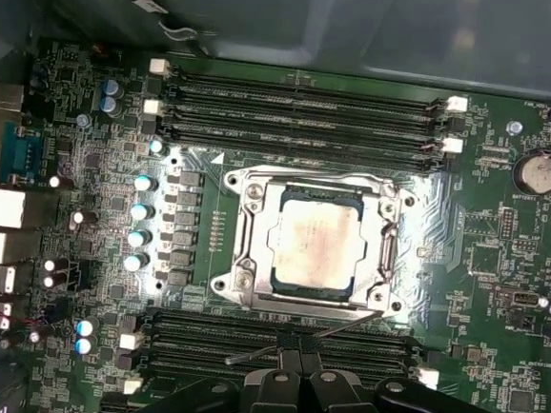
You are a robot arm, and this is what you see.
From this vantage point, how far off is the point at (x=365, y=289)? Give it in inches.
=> 7.7 inches.
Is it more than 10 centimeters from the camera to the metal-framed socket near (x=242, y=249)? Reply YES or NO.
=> YES.
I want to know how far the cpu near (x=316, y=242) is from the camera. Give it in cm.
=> 19.4 centimeters.
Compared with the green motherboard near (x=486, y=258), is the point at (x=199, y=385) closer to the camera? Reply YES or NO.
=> YES.
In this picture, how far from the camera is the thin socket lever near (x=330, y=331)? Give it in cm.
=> 19.8 centimeters.
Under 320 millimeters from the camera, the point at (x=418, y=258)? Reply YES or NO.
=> YES.
